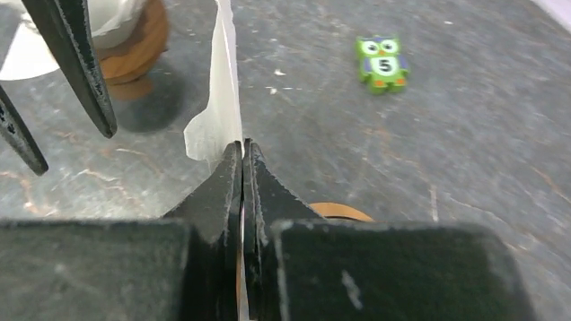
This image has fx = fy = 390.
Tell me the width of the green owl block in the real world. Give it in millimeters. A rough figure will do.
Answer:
56 millimetres
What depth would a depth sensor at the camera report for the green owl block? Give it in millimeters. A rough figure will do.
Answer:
448 millimetres
